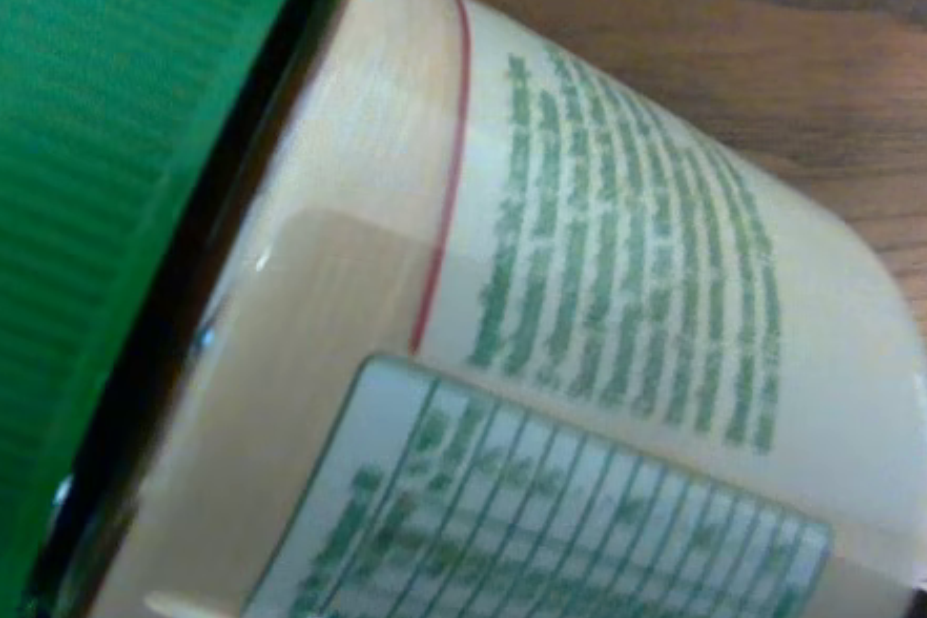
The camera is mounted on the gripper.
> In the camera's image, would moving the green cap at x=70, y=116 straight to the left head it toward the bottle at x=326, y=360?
no
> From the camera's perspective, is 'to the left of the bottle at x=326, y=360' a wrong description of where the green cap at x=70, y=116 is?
no
